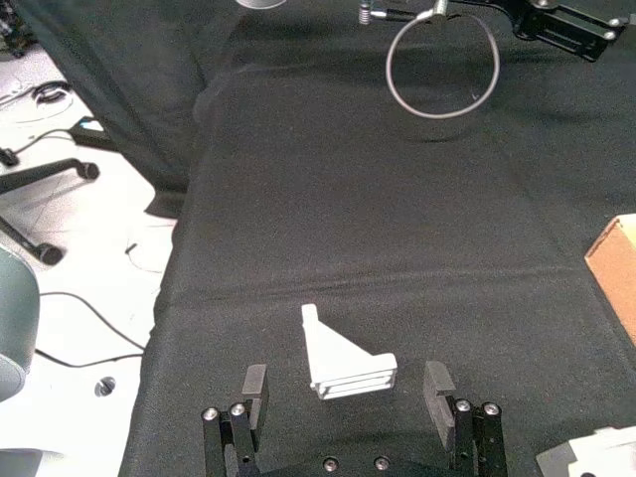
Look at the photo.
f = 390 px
the spot at x=430, y=16 depth: 25.0 centimetres.
the spot at x=507, y=248 ↔ the spot at x=170, y=172 distance: 114.6 centimetres.
distant one of the spot at x=521, y=451, the spot at x=406, y=337: The spot at x=406, y=337.
depth to the spot at x=59, y=111: 171.8 centimetres.
camera-to-spot at x=170, y=172 distance: 121.6 centimetres.
sensor-to-spot at x=507, y=248 distance: 25.2 centimetres.
camera depth of the spot at x=293, y=192: 29.6 centimetres.
